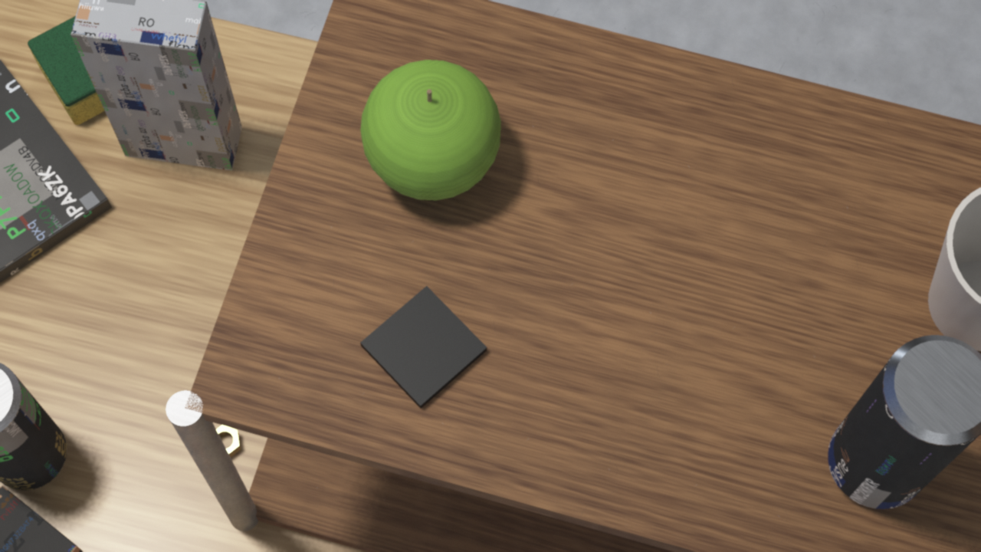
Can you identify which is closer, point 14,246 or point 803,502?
point 803,502

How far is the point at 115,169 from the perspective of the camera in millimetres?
1220

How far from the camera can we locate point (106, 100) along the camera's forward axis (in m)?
1.139

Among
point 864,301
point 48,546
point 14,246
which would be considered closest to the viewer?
point 864,301

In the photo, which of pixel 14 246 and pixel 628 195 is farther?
pixel 14 246

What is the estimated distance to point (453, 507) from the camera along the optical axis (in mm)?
1117

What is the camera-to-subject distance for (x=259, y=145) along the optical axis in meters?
1.229

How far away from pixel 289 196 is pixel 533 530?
1.033ft

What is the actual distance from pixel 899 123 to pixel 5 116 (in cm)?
64.9

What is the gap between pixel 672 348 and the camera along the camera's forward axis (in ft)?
2.963

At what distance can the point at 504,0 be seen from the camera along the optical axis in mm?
2126

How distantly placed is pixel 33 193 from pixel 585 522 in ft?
1.750

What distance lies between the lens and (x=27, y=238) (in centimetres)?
118.1

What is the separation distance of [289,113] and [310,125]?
29.5 cm

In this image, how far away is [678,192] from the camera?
0.937m

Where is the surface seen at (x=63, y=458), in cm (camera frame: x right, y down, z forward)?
(-29.2, 12.5, 113.1)

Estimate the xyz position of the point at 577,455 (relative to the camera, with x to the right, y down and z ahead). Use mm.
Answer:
(46, 96, 880)
